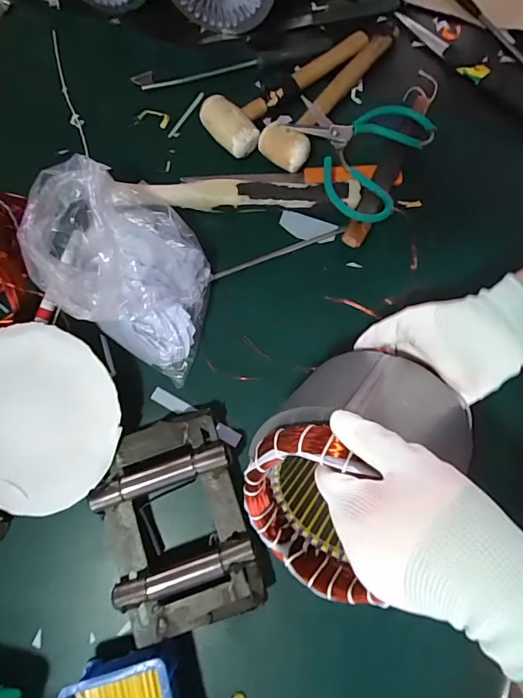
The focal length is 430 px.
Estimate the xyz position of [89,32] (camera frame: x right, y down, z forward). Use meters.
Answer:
(-0.235, -0.432, 0.592)

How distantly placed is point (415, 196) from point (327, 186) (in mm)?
115

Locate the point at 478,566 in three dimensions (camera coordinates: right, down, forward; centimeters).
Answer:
(10.6, 10.6, 21.1)

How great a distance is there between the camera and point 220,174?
0.535 meters

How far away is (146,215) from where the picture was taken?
48.4 centimetres

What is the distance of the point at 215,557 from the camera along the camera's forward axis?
41.3 cm

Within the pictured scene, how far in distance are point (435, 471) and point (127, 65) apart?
0.631m

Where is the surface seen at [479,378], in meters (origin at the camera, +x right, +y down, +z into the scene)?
(0.178, 0.024, 0.353)

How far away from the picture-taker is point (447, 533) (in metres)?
0.220

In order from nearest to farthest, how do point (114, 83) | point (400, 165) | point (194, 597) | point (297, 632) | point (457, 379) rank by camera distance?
point (457, 379), point (194, 597), point (297, 632), point (400, 165), point (114, 83)

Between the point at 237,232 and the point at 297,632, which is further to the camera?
the point at 237,232

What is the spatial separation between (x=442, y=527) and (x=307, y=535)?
15.9 centimetres

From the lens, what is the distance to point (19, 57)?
59.6 cm

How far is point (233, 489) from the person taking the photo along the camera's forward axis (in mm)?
434

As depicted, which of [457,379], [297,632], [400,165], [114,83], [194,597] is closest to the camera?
[457,379]

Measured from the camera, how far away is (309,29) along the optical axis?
60.9 centimetres

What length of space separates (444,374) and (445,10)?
570mm

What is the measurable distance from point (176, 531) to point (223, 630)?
109 millimetres

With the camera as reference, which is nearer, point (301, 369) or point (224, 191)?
point (301, 369)

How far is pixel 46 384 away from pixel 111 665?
0.281 meters

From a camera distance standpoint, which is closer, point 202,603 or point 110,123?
point 202,603

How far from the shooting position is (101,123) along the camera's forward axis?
0.567 metres

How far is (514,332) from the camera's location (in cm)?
32.4
